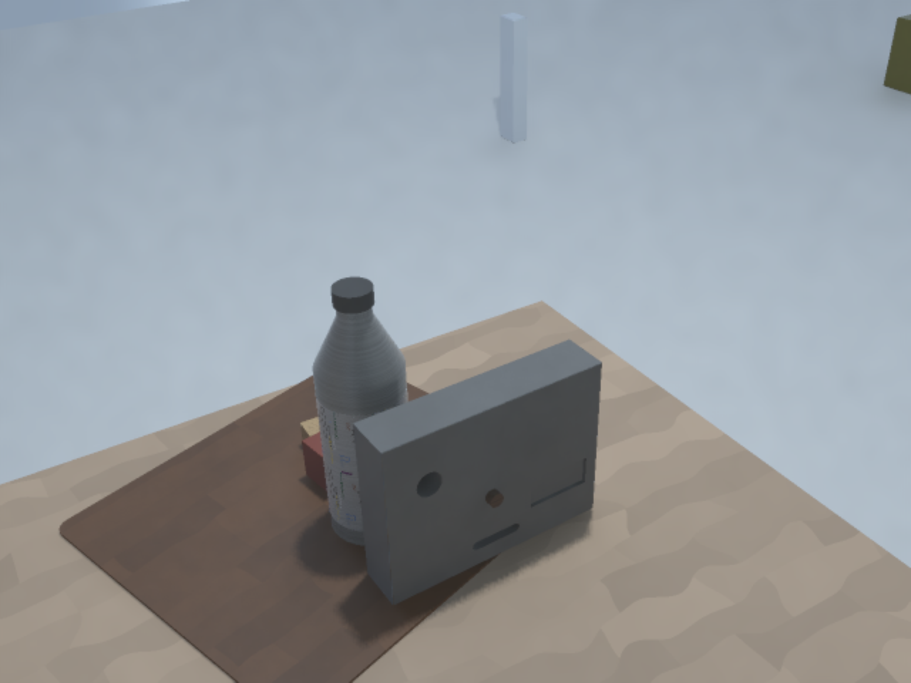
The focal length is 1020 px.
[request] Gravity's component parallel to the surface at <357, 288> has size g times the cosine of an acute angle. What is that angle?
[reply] 89 deg.
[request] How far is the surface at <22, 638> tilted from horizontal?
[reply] 0 deg.
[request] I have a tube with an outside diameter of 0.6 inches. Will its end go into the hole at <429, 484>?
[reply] Yes.
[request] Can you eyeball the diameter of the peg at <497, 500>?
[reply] 0.5 inches.
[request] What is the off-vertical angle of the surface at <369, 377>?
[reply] 26 deg.
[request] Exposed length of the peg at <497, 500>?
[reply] 0.3 inches.
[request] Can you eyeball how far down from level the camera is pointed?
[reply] 32 deg.
